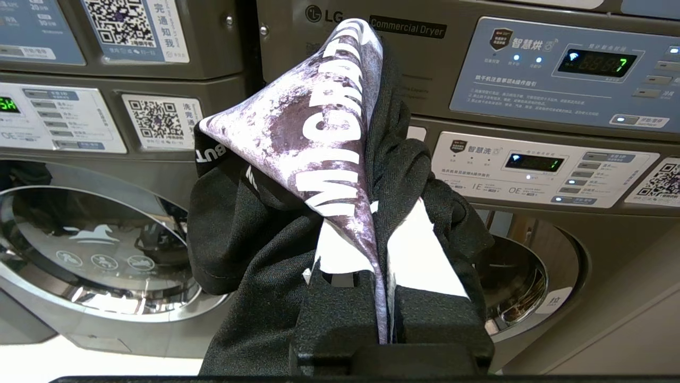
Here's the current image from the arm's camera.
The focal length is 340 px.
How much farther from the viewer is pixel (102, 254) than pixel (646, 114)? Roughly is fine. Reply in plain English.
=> The offset in depth of pixel (102, 254) relative to pixel (646, 114) is 0.32m.
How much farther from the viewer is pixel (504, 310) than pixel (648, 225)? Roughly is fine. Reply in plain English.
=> The offset in depth of pixel (504, 310) relative to pixel (648, 225) is 0.26m.
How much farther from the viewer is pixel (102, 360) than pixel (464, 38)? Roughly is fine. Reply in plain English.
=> The offset in depth of pixel (102, 360) relative to pixel (464, 38) is 0.78m.
